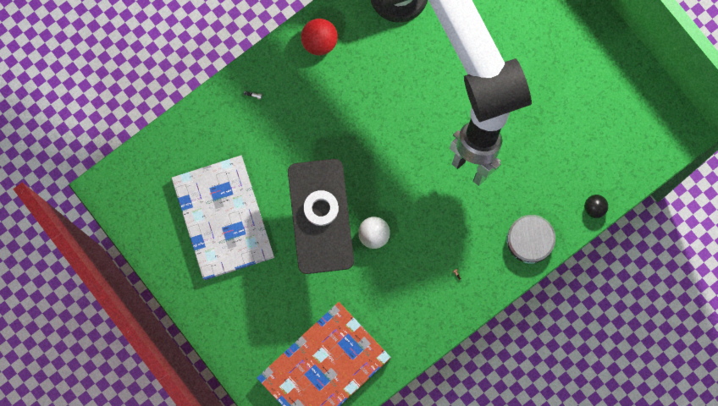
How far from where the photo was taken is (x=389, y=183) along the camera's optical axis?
318.5 cm

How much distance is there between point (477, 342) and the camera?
3.89 metres

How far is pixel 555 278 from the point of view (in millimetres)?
3907

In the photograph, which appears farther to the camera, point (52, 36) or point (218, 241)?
point (52, 36)

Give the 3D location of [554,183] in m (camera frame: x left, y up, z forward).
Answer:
(-0.353, 0.034, 3.183)

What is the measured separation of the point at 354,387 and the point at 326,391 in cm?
5.0

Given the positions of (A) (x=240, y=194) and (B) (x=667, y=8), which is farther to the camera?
(A) (x=240, y=194)

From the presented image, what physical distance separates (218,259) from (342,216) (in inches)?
10.01

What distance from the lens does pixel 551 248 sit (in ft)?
10.28

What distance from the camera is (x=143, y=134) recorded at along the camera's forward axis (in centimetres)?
319.9

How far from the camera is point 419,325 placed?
3.15 metres

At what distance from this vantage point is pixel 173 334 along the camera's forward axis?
12.770 ft

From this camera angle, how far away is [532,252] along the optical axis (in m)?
3.13

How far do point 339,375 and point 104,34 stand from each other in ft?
4.09

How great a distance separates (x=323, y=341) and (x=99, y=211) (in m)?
0.47

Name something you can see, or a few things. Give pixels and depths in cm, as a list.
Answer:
- book (223, 217): 315.5 cm
- can (531, 238): 313.4 cm

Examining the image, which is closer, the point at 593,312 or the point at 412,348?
the point at 412,348

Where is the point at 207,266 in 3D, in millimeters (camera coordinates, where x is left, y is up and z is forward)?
(271, -113, 3142)
